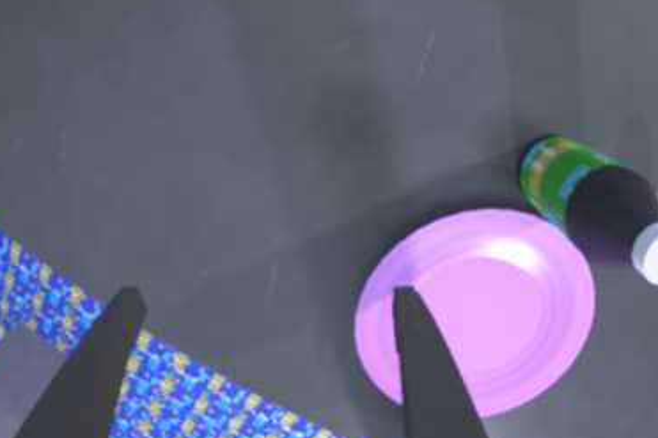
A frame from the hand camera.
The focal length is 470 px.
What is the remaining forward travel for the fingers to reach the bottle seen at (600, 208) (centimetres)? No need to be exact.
Approx. 10 centimetres.
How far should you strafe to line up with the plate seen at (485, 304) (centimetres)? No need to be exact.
Right by 15 centimetres.
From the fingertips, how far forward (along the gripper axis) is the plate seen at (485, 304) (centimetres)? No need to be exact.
Approx. 19 centimetres.
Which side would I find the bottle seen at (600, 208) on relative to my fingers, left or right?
Right.
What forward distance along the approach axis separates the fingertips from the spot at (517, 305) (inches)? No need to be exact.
Approx. 7 inches.
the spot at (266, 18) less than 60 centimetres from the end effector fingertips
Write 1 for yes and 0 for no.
1
